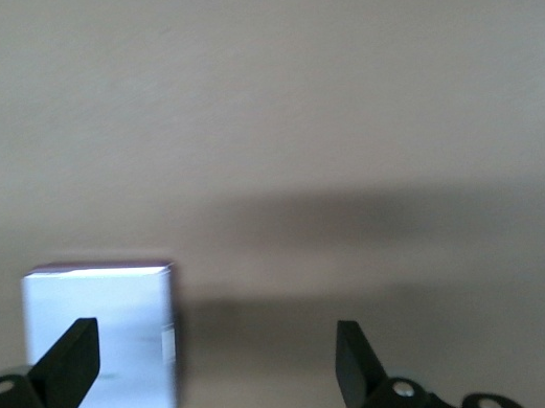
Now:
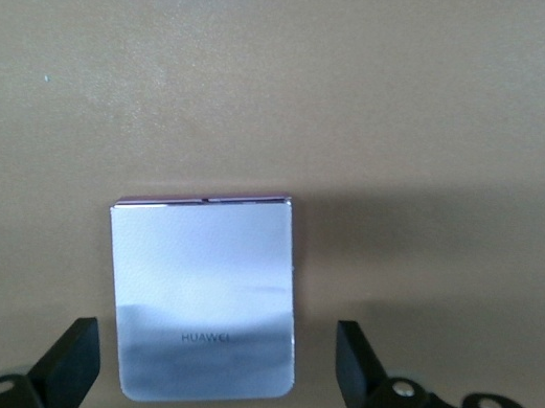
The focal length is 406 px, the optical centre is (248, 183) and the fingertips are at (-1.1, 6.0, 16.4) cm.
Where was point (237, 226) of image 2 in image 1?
[126, 288]
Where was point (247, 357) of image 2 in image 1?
[130, 392]
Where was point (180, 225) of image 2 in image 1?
[80, 289]
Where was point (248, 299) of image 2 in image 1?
[133, 346]
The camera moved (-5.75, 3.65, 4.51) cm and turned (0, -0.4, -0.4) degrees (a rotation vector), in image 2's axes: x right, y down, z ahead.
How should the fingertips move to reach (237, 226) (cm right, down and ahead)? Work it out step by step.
Match in image 1: (126, 288)
Lens distortion: small
Without the rotation = (126, 288) rotated by (0, 0.4, 0.4) degrees = (128, 287)
Shift in x = 128 - 237 = -109 px
Pixels from centre = 128 - 248 = -120 px
Depth = (focal length × move right - pixels from centre × move ahead) / shift = (406 × (-5.75) - (-120) × 4.51) / (-109) = (-2334.5 - (-541.2)) / (-109) = -1793.3 / (-109) = 16.5 cm
Right of the camera = (x - centre x) × depth / focal length = (237 - 248) × 16.5 / 406 = -0.4 cm
Down from the camera = (y - centre y) × depth / focal length = (226 - 183) × 16.5 / 406 = 1.7 cm
Offset = (right, down, depth) - fingertips = (-0.4, 1.7, 16.5) - (-1.1, 6.0, 16.4) = (0.7, -4.3, 0.1) cm
Would closing now pinch that exact spot? no
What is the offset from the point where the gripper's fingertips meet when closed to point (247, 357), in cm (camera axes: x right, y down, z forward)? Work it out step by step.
Match in image 1: (130, 392)
Lens distortion: small
Without the rotation = (130, 392) rotated by (0, 0.4, 0.4) degrees = (132, 391)
Shift in x = 132 - 247 = -115 px
Pixels from centre = 132 - 248 = -116 px
Depth = (focal length × move right - pixels from centre × move ahead) / shift = (406 × (-5.75) - (-116) × 4.51) / (-115) = (-2334.5 - (-523.16)) / (-115) = -1811.34 / (-115) = 15.8 cm
Right of the camera = (x - centre x) × depth / focal length = (247 - 248) × 15.8 / 406 = 0.0 cm
Down from the camera = (y - centre y) × depth / focal length = (357 - 183) × 15.8 / 406 = 6.8 cm
Offset = (right, down, depth) - fingertips = (0.0, 6.8, 15.8) - (-1.1, 6.0, 16.4) = (1.1, 0.8, -0.6) cm
Would closing now pinch that exact spot? yes
